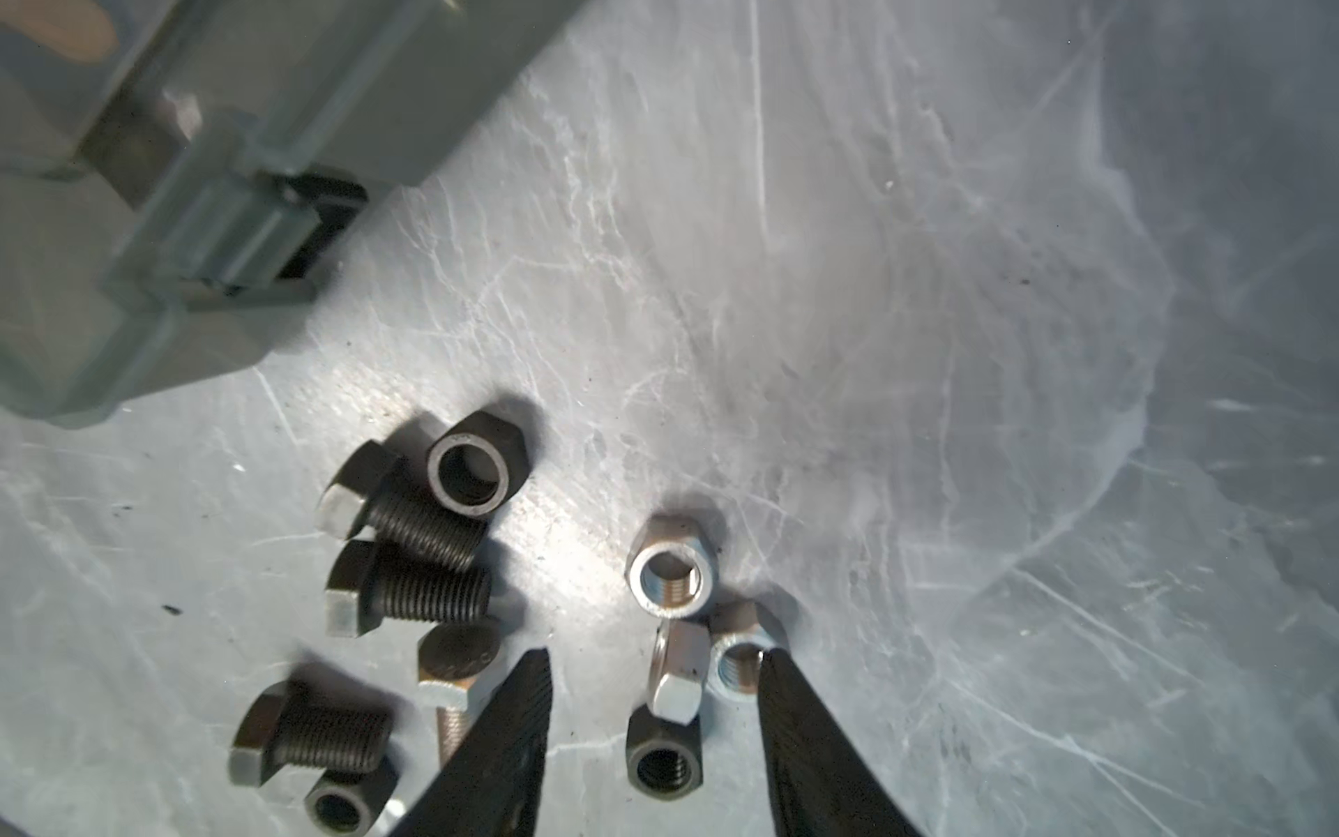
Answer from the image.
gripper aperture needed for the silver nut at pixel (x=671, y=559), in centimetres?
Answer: 2.5 centimetres.
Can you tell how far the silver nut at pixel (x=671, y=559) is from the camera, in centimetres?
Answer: 14.0 centimetres.
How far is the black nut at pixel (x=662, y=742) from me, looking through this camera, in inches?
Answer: 5.5 inches.
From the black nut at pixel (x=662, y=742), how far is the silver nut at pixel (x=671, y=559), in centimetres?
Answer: 5.2 centimetres.
